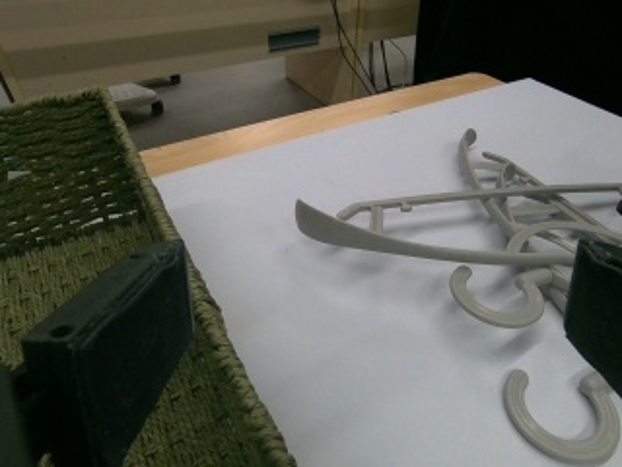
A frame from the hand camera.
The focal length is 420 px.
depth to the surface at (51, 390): 6.1 cm
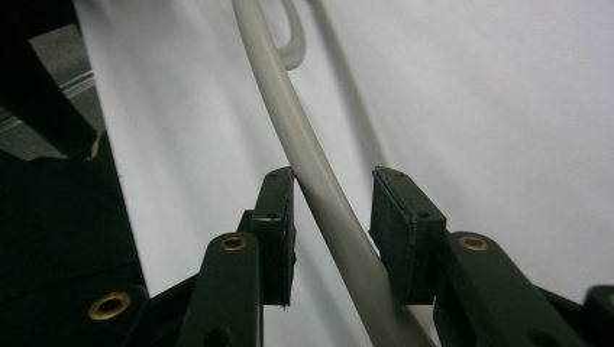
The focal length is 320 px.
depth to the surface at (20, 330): 19.2 cm
